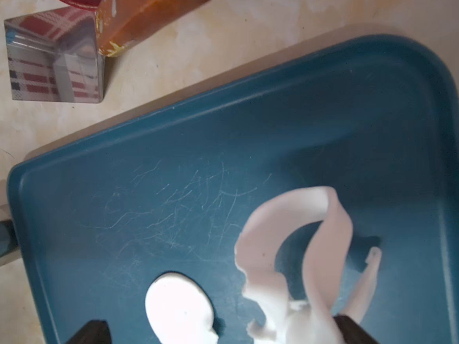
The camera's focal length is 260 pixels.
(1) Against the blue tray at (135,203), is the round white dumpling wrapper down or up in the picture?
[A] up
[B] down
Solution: B
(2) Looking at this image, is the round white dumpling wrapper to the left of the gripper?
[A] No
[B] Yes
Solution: B
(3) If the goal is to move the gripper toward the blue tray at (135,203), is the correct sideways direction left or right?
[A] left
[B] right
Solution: A
